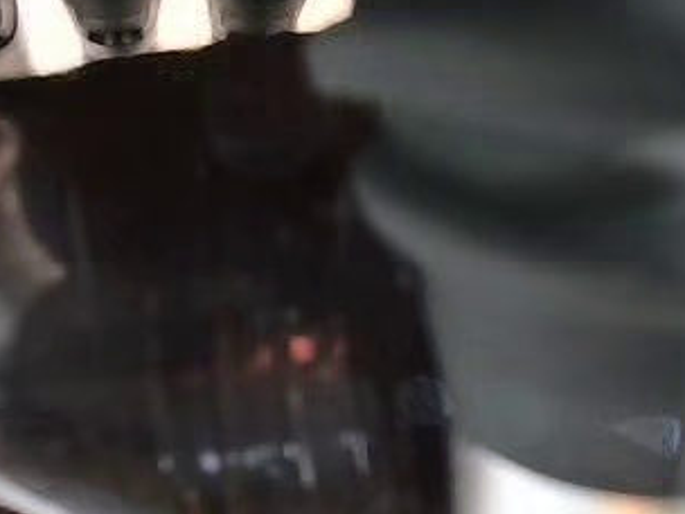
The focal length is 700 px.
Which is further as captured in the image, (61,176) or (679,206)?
(61,176)

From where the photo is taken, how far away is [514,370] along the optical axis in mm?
68

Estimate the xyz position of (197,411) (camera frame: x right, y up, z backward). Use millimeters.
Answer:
(-17, -18, -83)

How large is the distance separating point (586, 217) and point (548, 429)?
0.83 inches

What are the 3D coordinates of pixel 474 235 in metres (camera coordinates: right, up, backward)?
(0.011, 0.001, -0.065)

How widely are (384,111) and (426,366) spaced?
0.112 ft

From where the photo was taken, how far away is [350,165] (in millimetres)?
87

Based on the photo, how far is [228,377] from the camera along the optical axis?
8.3 cm

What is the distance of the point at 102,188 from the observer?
8.4 cm

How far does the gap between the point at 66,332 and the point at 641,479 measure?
64 mm

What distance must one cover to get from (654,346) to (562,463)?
15 mm

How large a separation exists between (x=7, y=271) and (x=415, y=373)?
0.052 meters

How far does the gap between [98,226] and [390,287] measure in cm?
3.6

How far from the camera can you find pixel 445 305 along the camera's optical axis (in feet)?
0.227

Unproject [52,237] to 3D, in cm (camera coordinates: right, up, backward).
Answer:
(-3.5, 0.3, -8.3)

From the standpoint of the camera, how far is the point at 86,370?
0.082 meters

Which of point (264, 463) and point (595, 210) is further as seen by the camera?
point (264, 463)

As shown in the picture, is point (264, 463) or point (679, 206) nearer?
point (679, 206)

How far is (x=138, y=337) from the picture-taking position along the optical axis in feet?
0.268

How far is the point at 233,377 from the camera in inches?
3.26

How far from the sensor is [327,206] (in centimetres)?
8.7
